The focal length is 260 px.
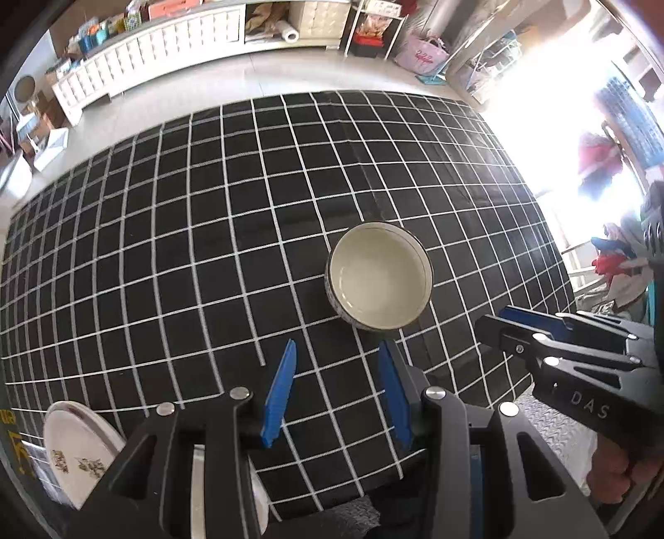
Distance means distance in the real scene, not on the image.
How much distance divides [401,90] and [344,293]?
1.474m

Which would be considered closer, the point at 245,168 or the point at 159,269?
the point at 159,269

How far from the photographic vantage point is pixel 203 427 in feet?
0.204

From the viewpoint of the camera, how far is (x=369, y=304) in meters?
0.229

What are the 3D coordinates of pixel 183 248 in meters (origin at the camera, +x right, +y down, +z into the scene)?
(-0.174, -0.032, 0.249)

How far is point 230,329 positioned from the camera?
24.0cm

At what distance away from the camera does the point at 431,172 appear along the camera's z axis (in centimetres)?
35.7

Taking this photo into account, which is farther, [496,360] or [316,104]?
[316,104]

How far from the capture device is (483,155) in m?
0.412

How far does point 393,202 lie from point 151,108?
51.33 inches

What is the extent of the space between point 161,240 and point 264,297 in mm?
146

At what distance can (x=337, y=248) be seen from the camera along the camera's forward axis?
0.226m

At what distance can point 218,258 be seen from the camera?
10.07 inches

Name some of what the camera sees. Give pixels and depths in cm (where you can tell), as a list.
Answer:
- white grid [207,232]: 26.0 cm
- long white tufted cabinet [166,46]

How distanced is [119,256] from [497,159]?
0.684 m

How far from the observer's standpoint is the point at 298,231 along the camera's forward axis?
0.283 metres

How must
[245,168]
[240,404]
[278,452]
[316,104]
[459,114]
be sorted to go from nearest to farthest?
1. [240,404]
2. [278,452]
3. [245,168]
4. [316,104]
5. [459,114]

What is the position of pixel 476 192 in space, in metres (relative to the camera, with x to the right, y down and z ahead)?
(0.239, -0.146, 0.371)
